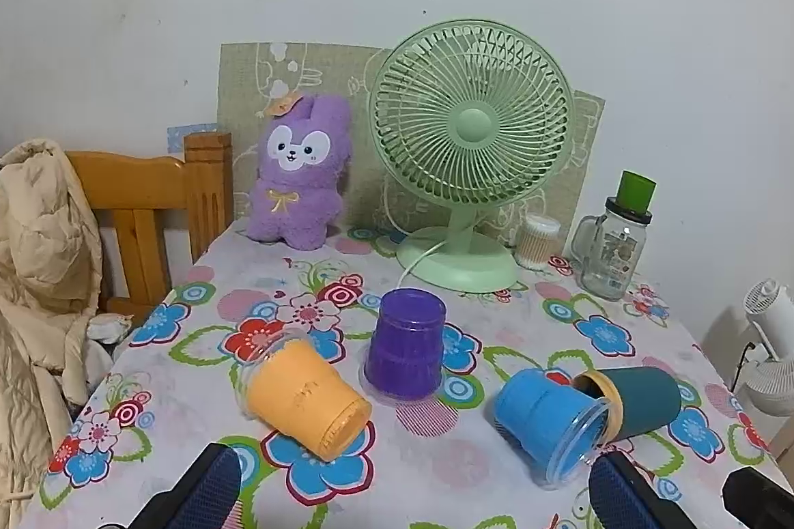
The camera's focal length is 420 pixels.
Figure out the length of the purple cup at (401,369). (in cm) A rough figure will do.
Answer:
9
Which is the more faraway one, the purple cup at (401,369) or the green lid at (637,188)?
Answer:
green lid
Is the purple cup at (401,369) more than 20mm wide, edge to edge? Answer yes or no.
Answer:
Yes
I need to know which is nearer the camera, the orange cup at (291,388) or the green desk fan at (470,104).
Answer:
orange cup
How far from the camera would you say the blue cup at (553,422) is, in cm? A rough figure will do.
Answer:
28
